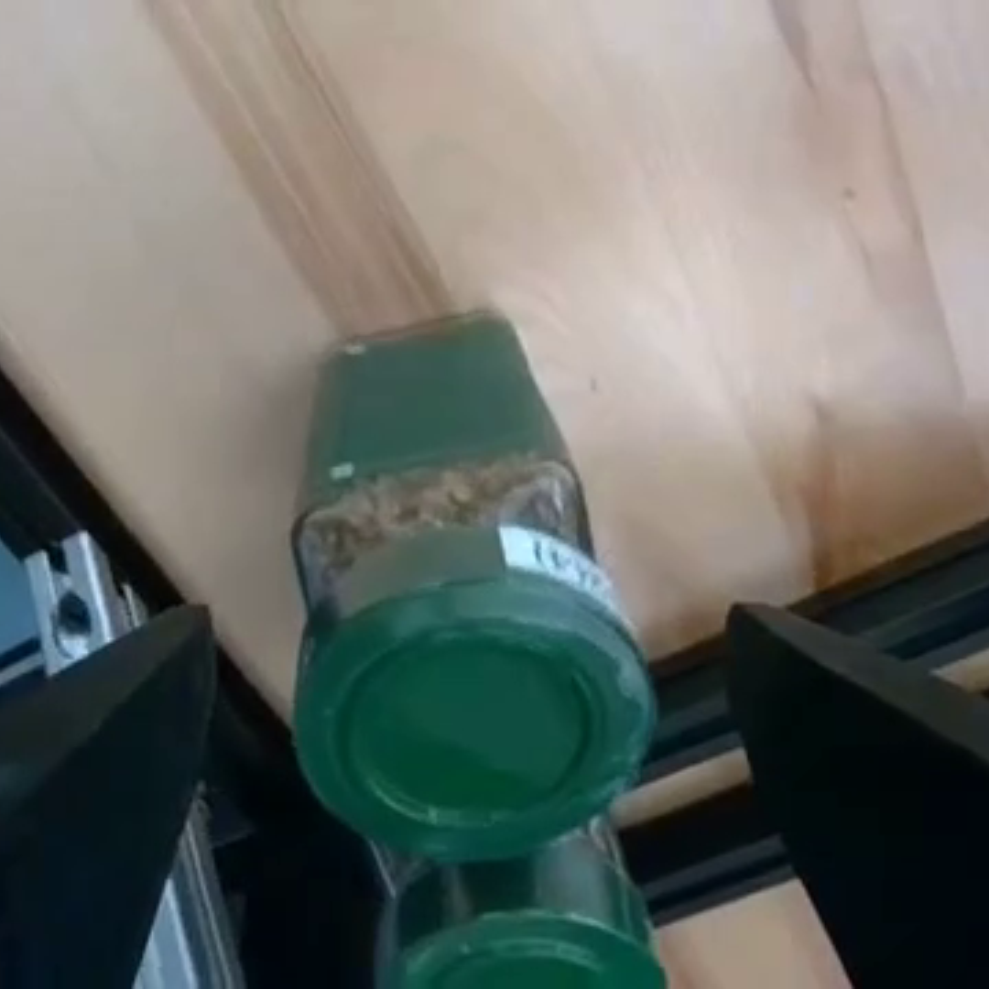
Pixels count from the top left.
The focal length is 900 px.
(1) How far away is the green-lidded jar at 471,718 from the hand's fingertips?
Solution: About 0.010 metres
